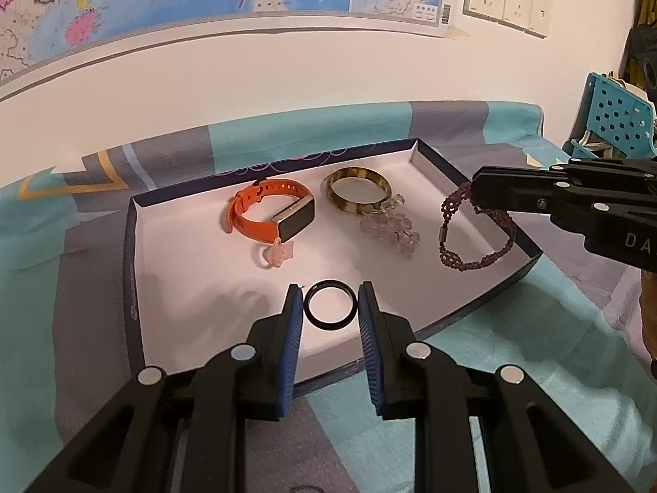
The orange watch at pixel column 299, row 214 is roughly 2.7 inches across.
